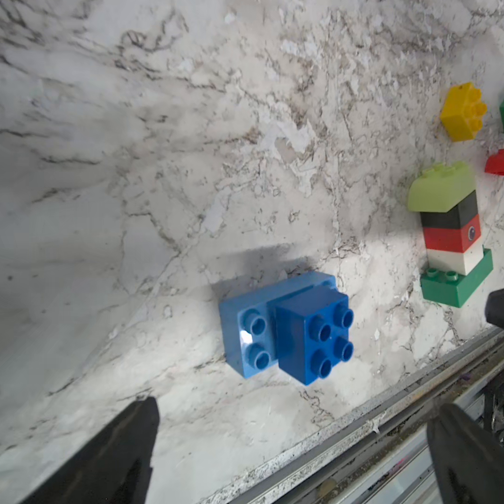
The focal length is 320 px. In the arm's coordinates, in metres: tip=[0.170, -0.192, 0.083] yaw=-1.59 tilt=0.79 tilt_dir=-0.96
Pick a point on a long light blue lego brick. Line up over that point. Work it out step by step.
Long light blue lego brick: at (247, 312)
Where the gripper would land: (192, 341)
Offset right in the image ≈ 0.017 m
Offset up in the image ≈ 0.015 m
Image right, in the arm's axes = (cos(yaw), sin(yaw)) = (cos(-1.59), sin(-1.59)) = (-0.019, -1.000)
Image up, in the arm's axes = (-sin(yaw), cos(yaw)) = (1.000, -0.019)
Move = offset right × image right + offset up × image up = 0.017 × (-0.019, -1.000) + 0.015 × (1.000, -0.019) = (0.015, -0.017) m
Goal = tip + move = (0.170, -0.192) + (0.015, -0.017) = (0.185, -0.209) m
Distance to move = √(0.015² + (-0.017)²) = 0.023 m
Lined up to begin with (within 0.02 m)? 0.023 ≥ 0.02, so no
